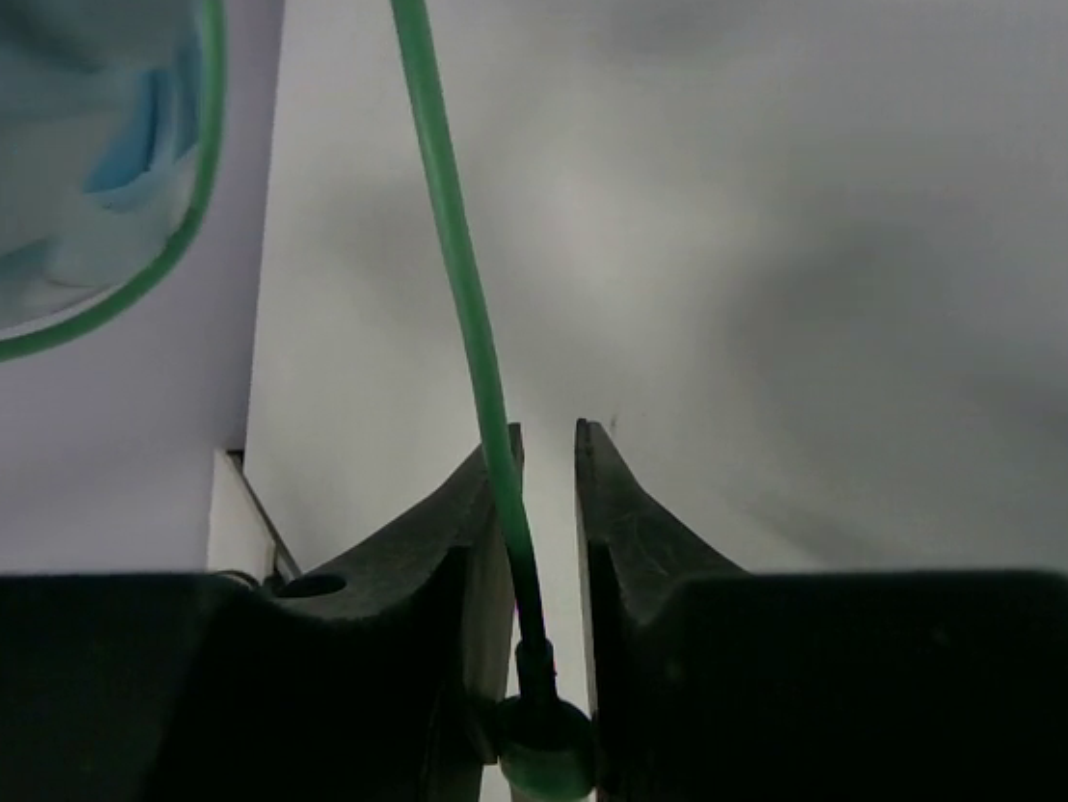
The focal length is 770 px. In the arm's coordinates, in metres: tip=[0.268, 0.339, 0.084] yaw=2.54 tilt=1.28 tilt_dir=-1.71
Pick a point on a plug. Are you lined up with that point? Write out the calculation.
Plug: pixel (544, 756)
Going straight down, the gripper lands at: (745, 445)
Offset right in the image: about 0.036 m (as if seen from straight overhead; perspective puts the point's pixel left of the landing spot)
Offset up in the image: about -0.042 m
Image right, in the arm's axes = (cos(yaw), sin(yaw)) = (cos(2.54), sin(2.54)) = (-0.824, 0.566)
Image up, in the arm's axes = (-sin(yaw), cos(yaw)) = (-0.566, -0.824)
Move = offset right * image right + offset up * image up = 0.036 * (-0.824, 0.566) + (-0.042) * (-0.566, -0.824) = (-0.006, 0.055) m
Goal = tip + move = (0.268, 0.339) + (-0.006, 0.055) = (0.262, 0.394) m
Distance to move = sqrt((-0.006)^2 + 0.055^2) = 0.055 m
Lined up (within 0.02 m)? 0.055 >= 0.02, so no
